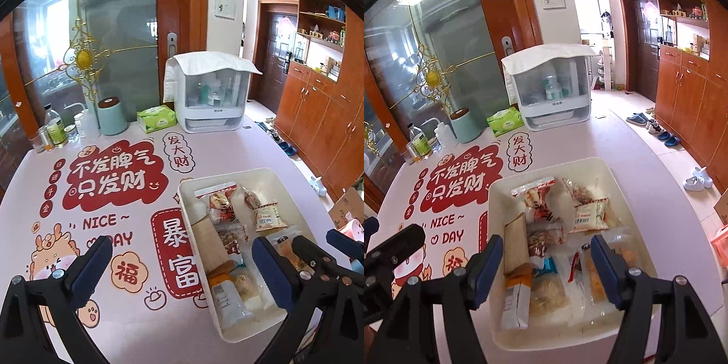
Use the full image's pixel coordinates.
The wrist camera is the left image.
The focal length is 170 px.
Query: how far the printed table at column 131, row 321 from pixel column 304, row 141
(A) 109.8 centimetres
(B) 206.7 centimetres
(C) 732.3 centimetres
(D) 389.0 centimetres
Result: (B) 206.7 centimetres
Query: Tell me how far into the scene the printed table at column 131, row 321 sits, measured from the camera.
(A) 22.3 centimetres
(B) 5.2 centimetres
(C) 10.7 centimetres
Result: (A) 22.3 centimetres
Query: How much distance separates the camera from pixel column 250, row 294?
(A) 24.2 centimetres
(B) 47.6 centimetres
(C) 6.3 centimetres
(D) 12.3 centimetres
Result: (A) 24.2 centimetres
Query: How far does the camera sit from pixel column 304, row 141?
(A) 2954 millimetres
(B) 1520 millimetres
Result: (B) 1520 millimetres
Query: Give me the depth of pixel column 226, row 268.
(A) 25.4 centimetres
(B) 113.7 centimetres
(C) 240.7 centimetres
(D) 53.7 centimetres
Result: (A) 25.4 centimetres
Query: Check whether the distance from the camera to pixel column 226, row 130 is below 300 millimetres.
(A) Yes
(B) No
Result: (B) No
